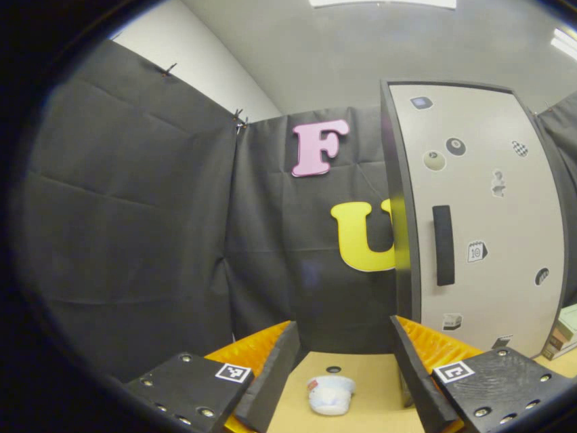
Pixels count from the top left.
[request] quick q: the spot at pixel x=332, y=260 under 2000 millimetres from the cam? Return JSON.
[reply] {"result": true}
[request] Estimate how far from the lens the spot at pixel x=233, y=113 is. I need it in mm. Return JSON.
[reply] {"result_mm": 1261}
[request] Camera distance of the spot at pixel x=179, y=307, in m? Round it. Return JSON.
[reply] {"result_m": 0.73}
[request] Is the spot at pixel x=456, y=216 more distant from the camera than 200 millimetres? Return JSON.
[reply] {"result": true}
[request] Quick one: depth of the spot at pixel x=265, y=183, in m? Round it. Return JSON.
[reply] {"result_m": 1.06}
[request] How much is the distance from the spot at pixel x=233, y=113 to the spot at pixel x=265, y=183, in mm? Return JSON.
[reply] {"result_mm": 669}
